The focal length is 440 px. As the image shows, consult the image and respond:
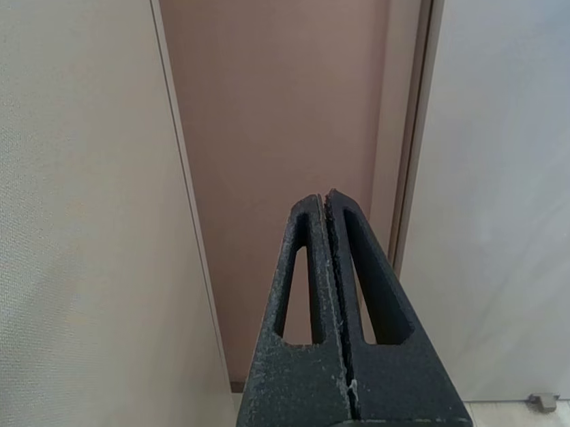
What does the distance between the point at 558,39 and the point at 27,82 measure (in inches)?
19.90

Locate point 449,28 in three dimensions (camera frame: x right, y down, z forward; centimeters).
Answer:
(17.6, -19.8, 48.0)

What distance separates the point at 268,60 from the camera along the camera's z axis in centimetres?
54.8

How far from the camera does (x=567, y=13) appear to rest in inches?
18.25

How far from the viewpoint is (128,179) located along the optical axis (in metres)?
0.364

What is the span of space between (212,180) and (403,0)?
33.9 cm

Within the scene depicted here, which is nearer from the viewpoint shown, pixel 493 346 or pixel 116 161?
pixel 116 161

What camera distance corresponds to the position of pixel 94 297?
11.86 inches

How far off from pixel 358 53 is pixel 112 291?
0.388 m

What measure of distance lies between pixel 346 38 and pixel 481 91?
168mm

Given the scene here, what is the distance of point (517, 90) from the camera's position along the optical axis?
509 millimetres

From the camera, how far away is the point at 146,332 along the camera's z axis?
392mm

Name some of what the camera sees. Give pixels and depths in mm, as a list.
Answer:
- doorstop (543, 402): 816 mm

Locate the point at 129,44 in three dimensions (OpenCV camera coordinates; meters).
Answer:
(-0.133, -0.144, 0.380)

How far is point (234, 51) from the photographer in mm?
546

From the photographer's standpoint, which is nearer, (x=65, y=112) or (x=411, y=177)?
(x=65, y=112)

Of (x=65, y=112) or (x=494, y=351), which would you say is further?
(x=494, y=351)

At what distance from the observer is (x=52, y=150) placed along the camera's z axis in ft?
0.850
